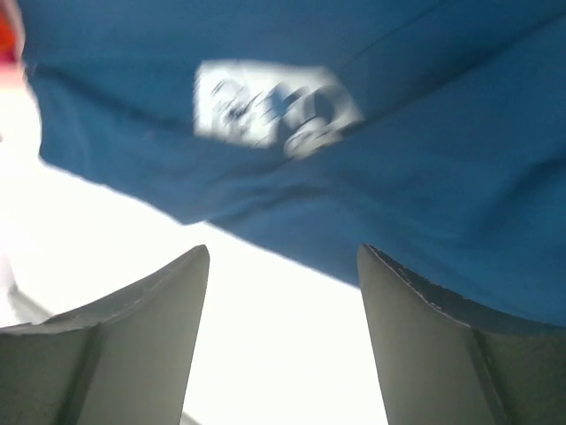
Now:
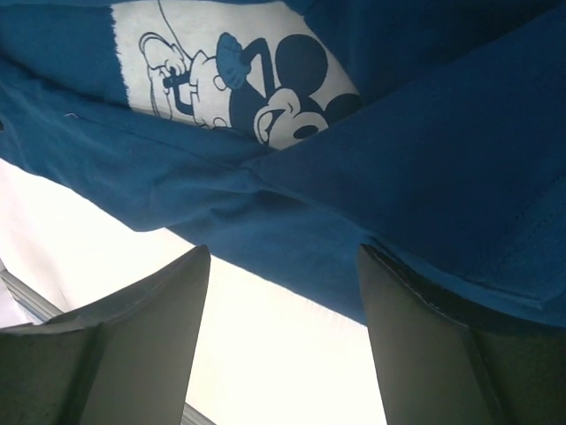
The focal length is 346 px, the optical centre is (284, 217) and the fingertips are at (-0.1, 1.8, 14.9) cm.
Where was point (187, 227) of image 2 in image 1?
[228, 218]
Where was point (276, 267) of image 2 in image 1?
[297, 247]
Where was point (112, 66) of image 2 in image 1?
[188, 104]
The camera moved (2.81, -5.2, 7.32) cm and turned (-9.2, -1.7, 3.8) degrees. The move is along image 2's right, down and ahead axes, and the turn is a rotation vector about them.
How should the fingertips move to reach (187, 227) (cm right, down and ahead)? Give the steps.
In image 1: (228, 218)
Lens distortion: small
With the camera's turn undone = (228, 218) rotated by (9.2, 1.7, -3.8) degrees = (236, 166)
Disparity in y = 166 - 227 = -61 px
Pixels from centre = 166 - 217 = -51 px
Depth = (focal length · move down - pixels from centre · move ahead) / disparity = (346 · (-5.2) - (-51) · 7.32) / (-61) = (-1799.2 - (-373.32)) / (-61) = -1425.88 / (-61) = 23.4 cm
Right of the camera = (x - centre x) · depth / focal length = (187 - 284) · 23.4 / 346 = -6.6 cm
Down from the camera = (y - centre y) · depth / focal length = (227 - 217) · 23.4 / 346 = 0.7 cm
From the fingertips = (right, down, depth) - fingertips = (-6.6, 0.7, 23.4) - (-0.1, 1.8, 14.9) = (-6.5, -1.1, 8.5) cm
Would the fingertips close on that exact spot? no
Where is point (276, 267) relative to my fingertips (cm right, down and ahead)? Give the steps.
In image 1: (297, 247)
Lens distortion: small
With the camera's turn undone = (297, 247) rotated by (9.2, 1.7, -3.8) degrees = (307, 190)
Disparity in y = 190 - 267 = -77 px
Pixels from centre = 190 - 217 = -27 px
Depth = (focal length · move down - pixels from centre · move ahead) / disparity = (346 · (-5.2) - (-27) · 7.32) / (-77) = (-1799.2 - (-197.64)) / (-77) = -1601.56 / (-77) = 20.8 cm
Right of the camera = (x - centre x) · depth / focal length = (276 - 284) · 20.8 / 346 = -0.5 cm
Down from the camera = (y - centre y) · depth / focal length = (267 - 217) · 20.8 / 346 = 3.0 cm
From the fingertips = (right, down, depth) - fingertips = (-0.5, 3.0, 20.8) - (-0.1, 1.8, 14.9) = (-0.4, 1.2, 5.9) cm
Would the fingertips close on that exact spot? no
